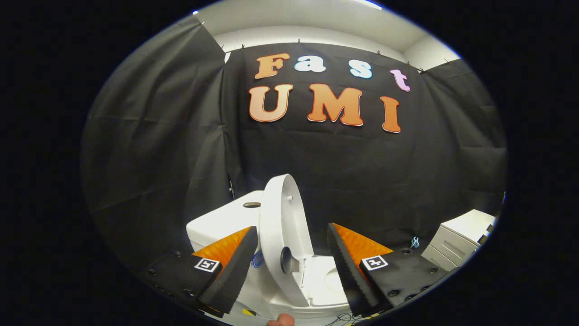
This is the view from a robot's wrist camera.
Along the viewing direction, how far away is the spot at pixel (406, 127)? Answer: 87.3 centimetres
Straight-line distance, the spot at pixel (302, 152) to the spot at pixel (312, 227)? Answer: 64.2 centimetres
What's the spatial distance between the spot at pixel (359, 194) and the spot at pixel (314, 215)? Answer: 37.0 centimetres
